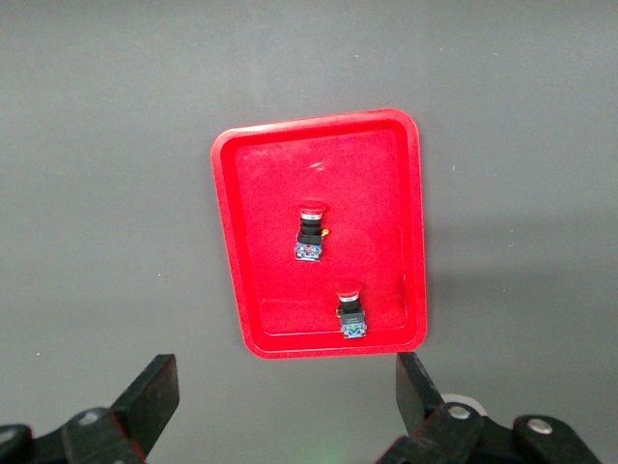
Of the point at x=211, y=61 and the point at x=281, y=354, the point at x=281, y=354 is higher.
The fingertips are 36.7 cm off the tabletop.
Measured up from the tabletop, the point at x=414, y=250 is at 1.9 cm.
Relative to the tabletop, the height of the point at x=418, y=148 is 2.2 cm.
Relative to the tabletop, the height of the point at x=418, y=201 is 1.9 cm.
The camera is 50.8 cm above the tabletop.
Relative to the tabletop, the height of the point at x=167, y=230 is 0.0 cm.
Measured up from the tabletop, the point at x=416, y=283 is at 2.0 cm.
